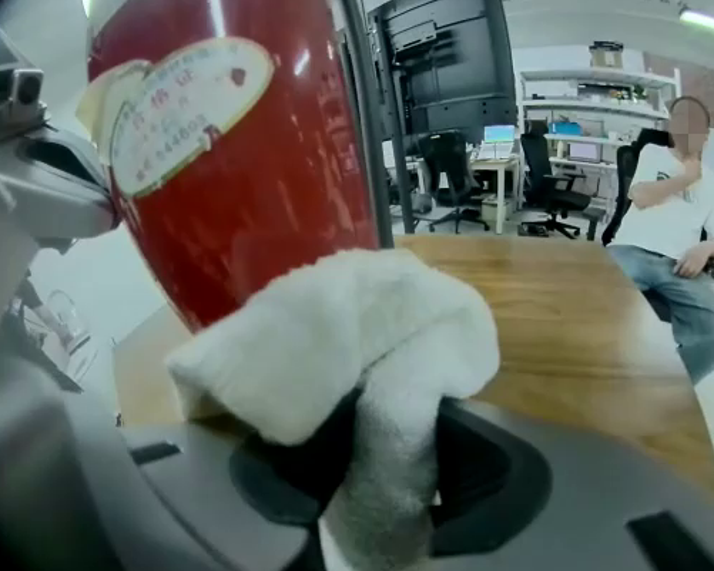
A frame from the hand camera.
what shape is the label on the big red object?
it's an oval.
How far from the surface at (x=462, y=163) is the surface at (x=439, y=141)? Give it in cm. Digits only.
30.5
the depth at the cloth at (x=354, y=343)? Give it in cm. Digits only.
8.9
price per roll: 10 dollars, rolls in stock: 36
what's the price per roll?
each roll is 10 dollars.
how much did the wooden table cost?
can't tell from the photo
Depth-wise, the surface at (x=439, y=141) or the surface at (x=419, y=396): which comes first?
surface at (x=419, y=396)
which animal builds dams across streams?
a beaver
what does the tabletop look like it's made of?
it looks like it's made of wood.
